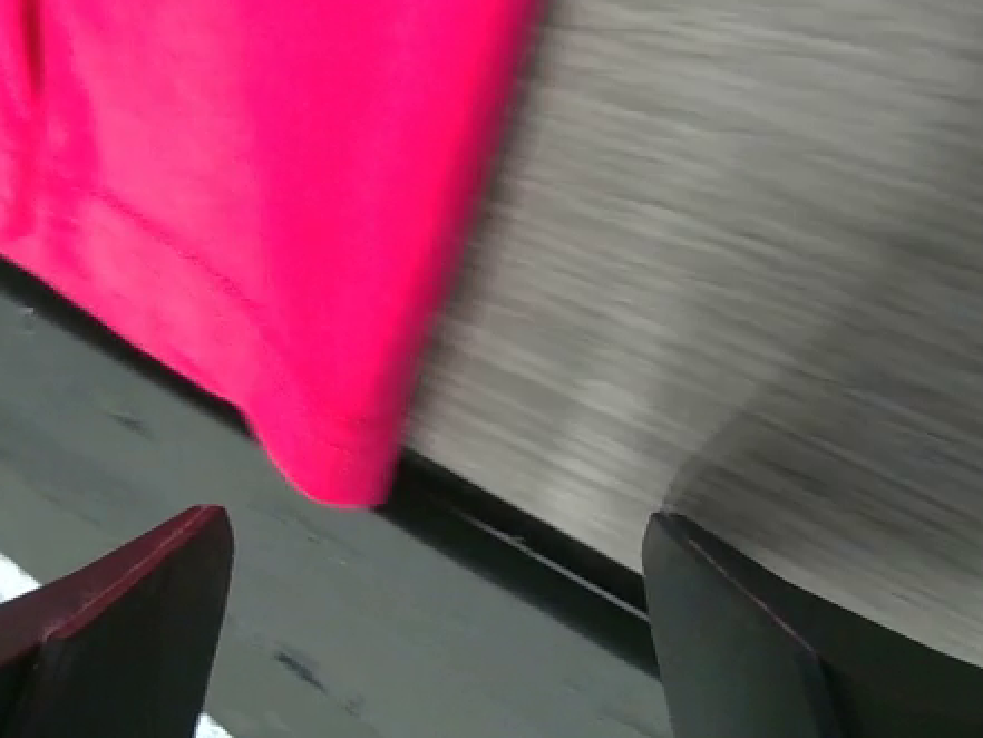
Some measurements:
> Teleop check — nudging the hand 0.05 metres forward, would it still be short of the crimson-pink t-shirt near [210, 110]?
Yes.
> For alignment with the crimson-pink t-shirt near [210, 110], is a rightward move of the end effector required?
No.
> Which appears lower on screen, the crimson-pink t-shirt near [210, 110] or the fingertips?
The fingertips.
